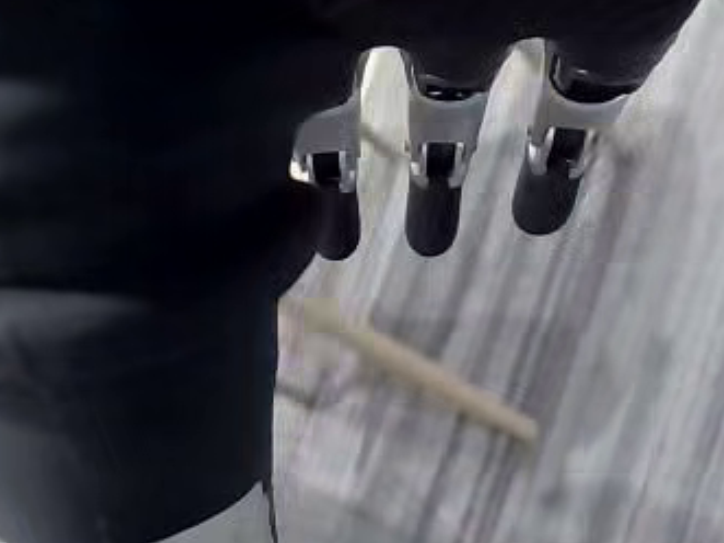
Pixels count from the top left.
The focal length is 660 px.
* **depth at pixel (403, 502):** 82 centimetres
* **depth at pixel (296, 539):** 57 centimetres
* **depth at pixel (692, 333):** 67 centimetres
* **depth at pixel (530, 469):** 72 centimetres
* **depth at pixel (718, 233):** 70 centimetres
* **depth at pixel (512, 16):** 7 centimetres
